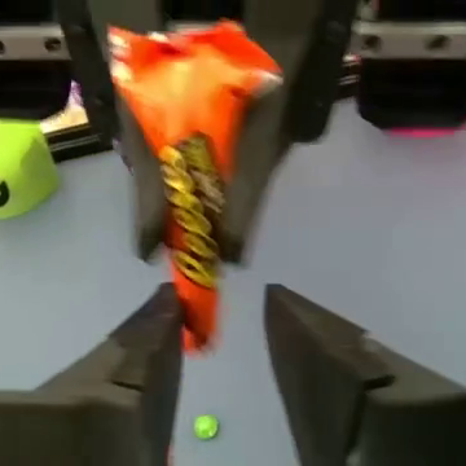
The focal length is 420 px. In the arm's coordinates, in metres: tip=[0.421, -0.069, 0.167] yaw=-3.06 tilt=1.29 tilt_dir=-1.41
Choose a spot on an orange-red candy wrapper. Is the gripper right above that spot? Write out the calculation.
Orange-red candy wrapper: pixel (189, 75)
Spot straight below the gripper: (227, 310)
Error right in the image ≈ 0.004 m
Error up in the image ≈ 0.010 m
Image right, in the arm's axes = (cos(yaw), sin(yaw)) = (cos(-3.06), sin(-3.06)) = (-0.997, -0.082)
Image up, in the arm's axes = (-sin(yaw), cos(yaw)) = (0.082, -0.997)
Move = error right × image right + error up × image up = 0.004 × (-0.997, -0.082) + 0.010 × (0.082, -0.997) = (-0.003, -0.010) m
Target = tip + move = (0.421, -0.069) + (-0.003, -0.010) = (0.418, -0.079) m
Distance to move = √((-0.003)² + (-0.010)²) = 0.010 m
Lined up (within 0.02 m)? 0.010 < 0.02, so yes
